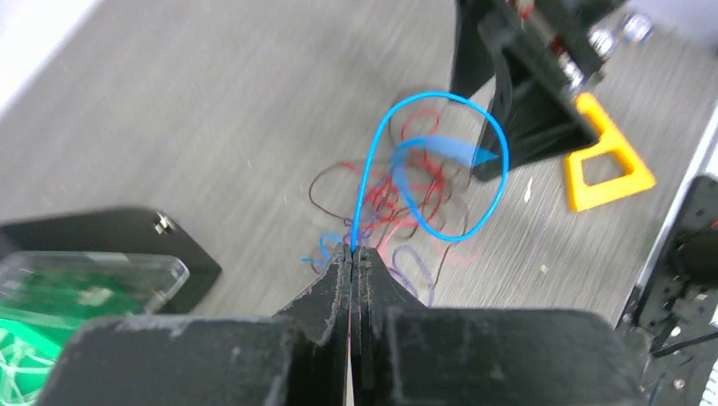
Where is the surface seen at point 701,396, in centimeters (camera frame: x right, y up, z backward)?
(36.1, -20.4, -39.1)

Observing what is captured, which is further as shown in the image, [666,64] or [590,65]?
[666,64]

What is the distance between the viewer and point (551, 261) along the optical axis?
41.6 cm

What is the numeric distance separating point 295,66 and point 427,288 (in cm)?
29.6

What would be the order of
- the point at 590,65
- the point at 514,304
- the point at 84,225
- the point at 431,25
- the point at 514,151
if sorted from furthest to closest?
the point at 431,25 → the point at 514,304 → the point at 84,225 → the point at 514,151 → the point at 590,65

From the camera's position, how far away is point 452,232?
0.419 m

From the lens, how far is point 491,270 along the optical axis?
0.412 metres

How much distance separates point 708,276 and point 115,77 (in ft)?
2.216

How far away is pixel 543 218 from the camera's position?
42.5 centimetres

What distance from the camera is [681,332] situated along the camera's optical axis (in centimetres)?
39.6

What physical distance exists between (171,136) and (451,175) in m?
0.319

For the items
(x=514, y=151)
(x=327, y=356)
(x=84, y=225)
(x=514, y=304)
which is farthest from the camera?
(x=514, y=304)

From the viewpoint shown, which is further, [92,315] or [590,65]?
[92,315]

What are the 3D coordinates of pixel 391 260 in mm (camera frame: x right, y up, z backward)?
(35, -62, -411)

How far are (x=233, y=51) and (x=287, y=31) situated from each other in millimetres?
69

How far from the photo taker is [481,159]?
9.77 inches

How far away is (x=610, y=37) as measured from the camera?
47.1 cm

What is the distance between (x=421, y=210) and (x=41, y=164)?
42.0 centimetres

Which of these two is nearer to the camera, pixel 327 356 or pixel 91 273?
pixel 327 356

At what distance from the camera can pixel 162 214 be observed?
402mm

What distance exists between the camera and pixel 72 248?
0.803 ft

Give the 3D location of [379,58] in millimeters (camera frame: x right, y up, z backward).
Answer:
(24, 172, -455)

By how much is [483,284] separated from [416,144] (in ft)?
0.564
